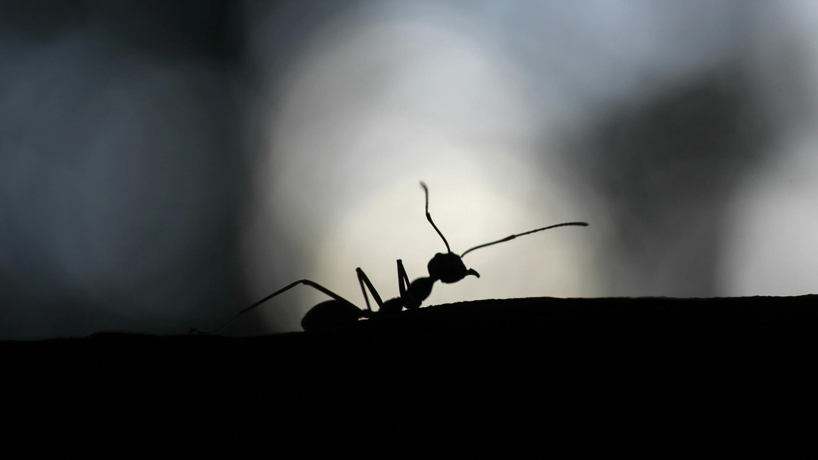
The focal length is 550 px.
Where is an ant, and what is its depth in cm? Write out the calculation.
Position in the image: (393, 306)
Edge pixels: (190, 332), (586, 224)
Size in pixels = √((586 - 190)² + (332 - 224)²) = 410 px
Actual size ≈ 1.7 cm
Distance from the camera = focal length · actual size / size in pixels = 550 · 1.7 / 410 = 2.3 cm
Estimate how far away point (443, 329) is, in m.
0.011
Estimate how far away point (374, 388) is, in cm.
1.0
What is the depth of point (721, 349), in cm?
1.0
